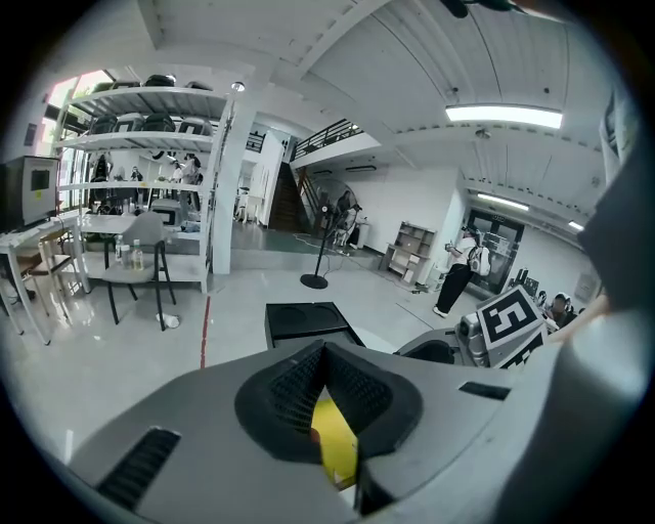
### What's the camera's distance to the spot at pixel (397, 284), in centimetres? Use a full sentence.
Relative to the camera, the spot at pixel (397, 284) sits at a depth of 317 centimeters.

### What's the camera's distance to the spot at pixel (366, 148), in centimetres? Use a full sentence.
Relative to the camera, the spot at pixel (366, 148) sits at a depth of 302 centimeters.

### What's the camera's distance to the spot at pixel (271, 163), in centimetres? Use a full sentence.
Relative to the camera, the spot at pixel (271, 163) sits at a depth of 371 centimeters.

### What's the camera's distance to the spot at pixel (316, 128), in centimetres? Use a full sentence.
Relative to the camera, the spot at pixel (316, 128) sits at a depth of 561 centimeters.

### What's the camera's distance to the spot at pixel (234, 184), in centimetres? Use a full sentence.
Relative to the camera, the spot at pixel (234, 184) sits at a depth of 154 centimeters.

